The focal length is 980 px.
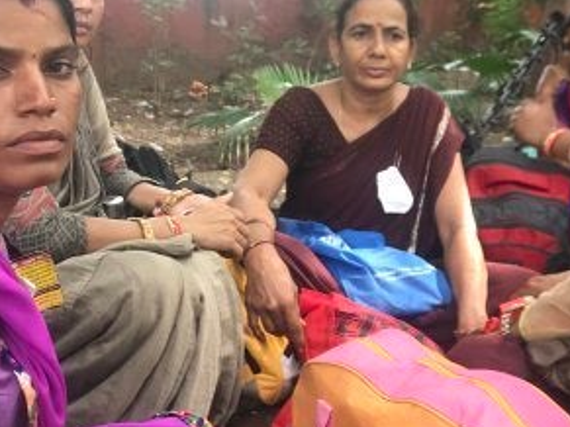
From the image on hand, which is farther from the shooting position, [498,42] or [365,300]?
[498,42]

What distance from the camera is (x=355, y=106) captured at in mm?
3206

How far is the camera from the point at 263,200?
3038mm

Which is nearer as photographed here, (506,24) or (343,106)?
(343,106)

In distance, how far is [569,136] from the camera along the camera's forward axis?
341 cm

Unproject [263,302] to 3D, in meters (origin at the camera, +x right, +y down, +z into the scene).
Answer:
(-0.06, 0.25, 2.79)

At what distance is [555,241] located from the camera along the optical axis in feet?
11.6

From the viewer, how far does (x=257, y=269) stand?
9.25 feet

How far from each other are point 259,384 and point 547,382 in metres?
0.90

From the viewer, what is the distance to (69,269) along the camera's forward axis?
97.8 inches

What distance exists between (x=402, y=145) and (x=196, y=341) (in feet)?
3.30

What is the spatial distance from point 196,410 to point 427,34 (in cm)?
696

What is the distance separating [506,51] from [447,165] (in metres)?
5.74

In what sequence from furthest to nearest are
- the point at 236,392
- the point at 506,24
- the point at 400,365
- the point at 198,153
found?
the point at 506,24 → the point at 198,153 → the point at 236,392 → the point at 400,365

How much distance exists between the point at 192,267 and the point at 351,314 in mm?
482

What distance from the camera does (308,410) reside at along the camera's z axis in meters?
2.30

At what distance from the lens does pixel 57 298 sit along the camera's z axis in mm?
2375

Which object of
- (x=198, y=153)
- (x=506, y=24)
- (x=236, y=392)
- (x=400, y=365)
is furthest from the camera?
(x=506, y=24)

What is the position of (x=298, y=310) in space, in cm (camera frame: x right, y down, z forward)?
(4, 28, 282)

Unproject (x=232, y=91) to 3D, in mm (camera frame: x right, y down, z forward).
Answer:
(-384, -907, 7315)

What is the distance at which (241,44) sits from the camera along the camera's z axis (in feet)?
24.9

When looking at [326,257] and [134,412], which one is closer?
[134,412]

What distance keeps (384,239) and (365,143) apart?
320 millimetres
